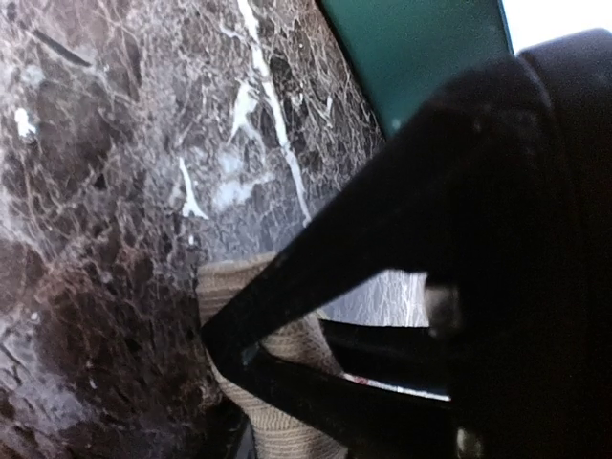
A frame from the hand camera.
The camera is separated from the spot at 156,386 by 6.9 cm.
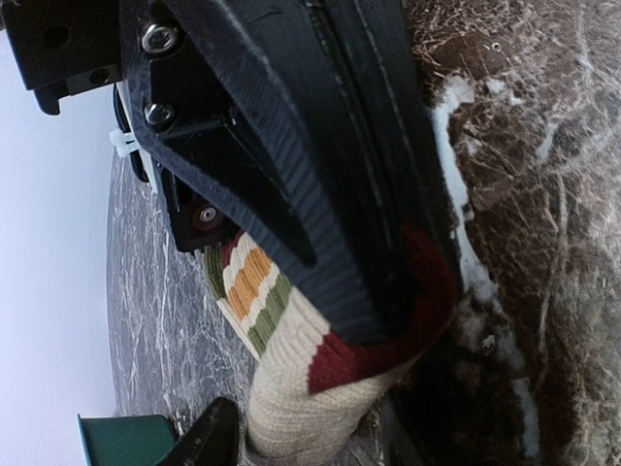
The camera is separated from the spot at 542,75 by 6.5 cm.
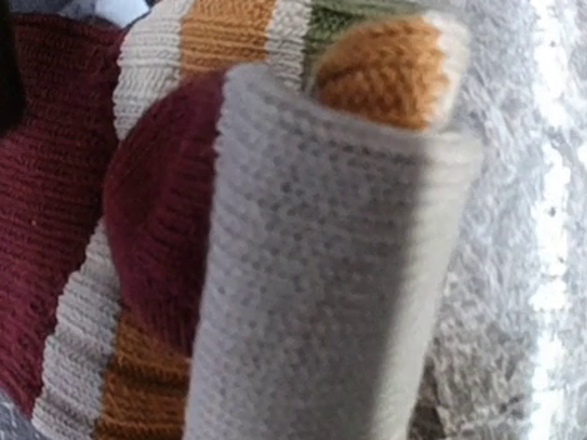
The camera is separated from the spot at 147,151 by 6.5 cm.
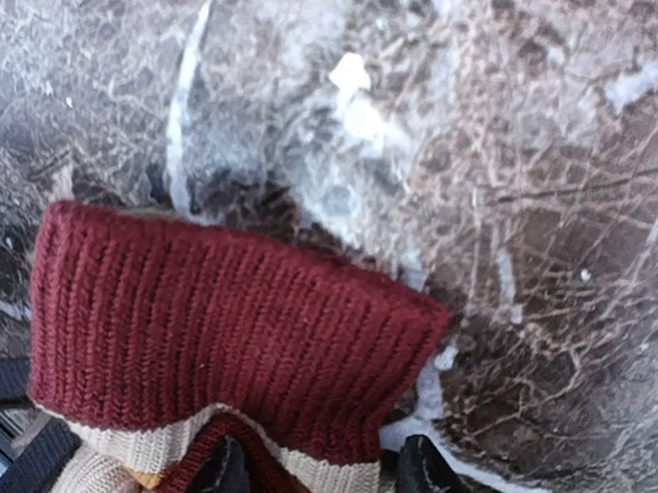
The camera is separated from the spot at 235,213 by 8.8 cm.
